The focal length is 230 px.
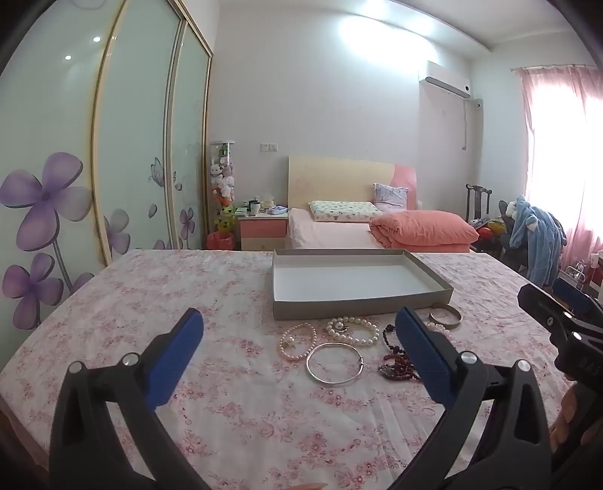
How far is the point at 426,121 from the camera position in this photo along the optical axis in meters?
2.272

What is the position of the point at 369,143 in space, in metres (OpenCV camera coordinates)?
(0.766, -1.147, 2.327)

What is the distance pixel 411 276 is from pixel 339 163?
2.067 meters

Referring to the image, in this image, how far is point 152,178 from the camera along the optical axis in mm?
1224

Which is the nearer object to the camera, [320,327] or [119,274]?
[320,327]

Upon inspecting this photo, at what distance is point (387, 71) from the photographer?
2.032 metres

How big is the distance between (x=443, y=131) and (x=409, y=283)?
9.618 ft

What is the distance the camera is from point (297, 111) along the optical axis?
2.148 meters

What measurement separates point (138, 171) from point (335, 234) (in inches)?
55.81

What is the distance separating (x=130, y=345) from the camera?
237mm

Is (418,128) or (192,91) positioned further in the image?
(418,128)

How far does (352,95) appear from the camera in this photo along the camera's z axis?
6.979ft

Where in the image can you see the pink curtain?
(557, 158)

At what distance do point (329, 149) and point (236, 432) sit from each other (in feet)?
8.195

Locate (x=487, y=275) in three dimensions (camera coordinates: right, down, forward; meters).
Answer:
(0.515, 0.081, 0.480)

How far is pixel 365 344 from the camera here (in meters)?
0.285

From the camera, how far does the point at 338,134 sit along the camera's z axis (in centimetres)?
227.2
